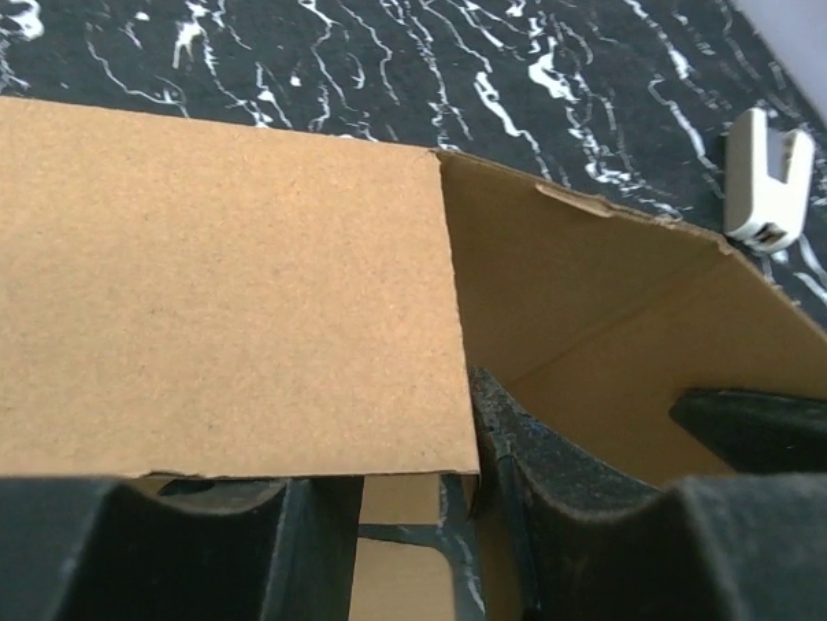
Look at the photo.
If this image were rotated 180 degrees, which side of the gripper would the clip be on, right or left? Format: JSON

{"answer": "left"}

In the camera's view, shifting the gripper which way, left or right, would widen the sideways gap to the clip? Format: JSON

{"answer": "left"}

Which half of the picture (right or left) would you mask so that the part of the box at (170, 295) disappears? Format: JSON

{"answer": "left"}

